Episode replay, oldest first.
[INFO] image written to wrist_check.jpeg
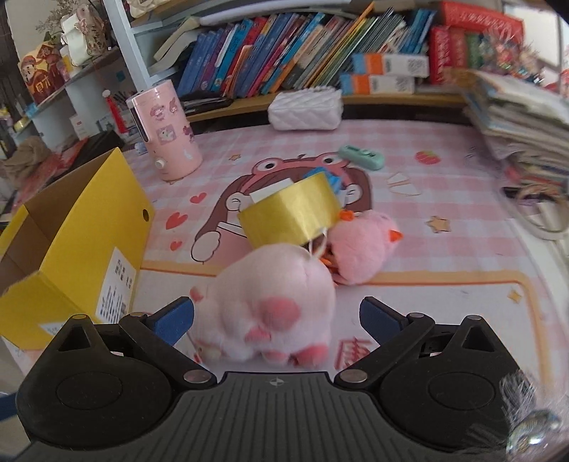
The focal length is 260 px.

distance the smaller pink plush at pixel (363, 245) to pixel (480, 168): 265 mm
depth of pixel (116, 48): 477 mm
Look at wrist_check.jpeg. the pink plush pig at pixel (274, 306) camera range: 135 mm
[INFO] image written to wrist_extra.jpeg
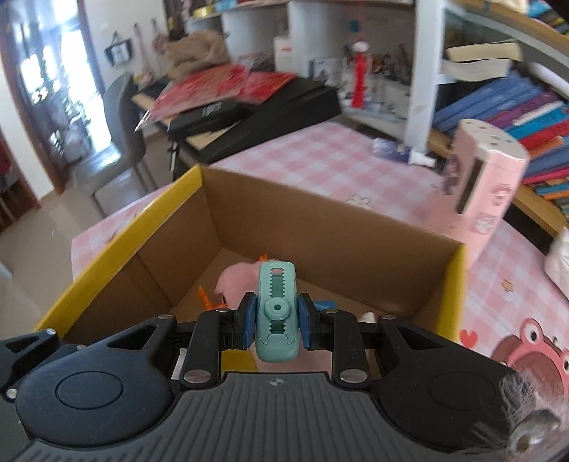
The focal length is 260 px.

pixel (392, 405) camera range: 45 mm
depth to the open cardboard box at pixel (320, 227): 210 mm
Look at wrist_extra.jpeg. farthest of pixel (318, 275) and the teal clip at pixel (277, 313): pixel (318, 275)
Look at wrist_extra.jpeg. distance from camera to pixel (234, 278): 225 mm
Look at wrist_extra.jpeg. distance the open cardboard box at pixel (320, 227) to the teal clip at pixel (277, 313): 103 mm
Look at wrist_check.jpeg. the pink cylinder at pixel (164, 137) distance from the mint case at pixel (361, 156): 293 mm
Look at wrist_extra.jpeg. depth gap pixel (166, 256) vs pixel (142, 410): 190 mm
